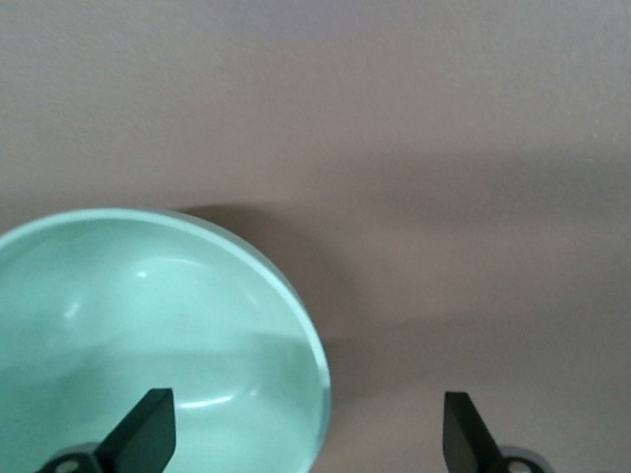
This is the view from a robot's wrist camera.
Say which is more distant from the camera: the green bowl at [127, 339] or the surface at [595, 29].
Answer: The green bowl at [127, 339].
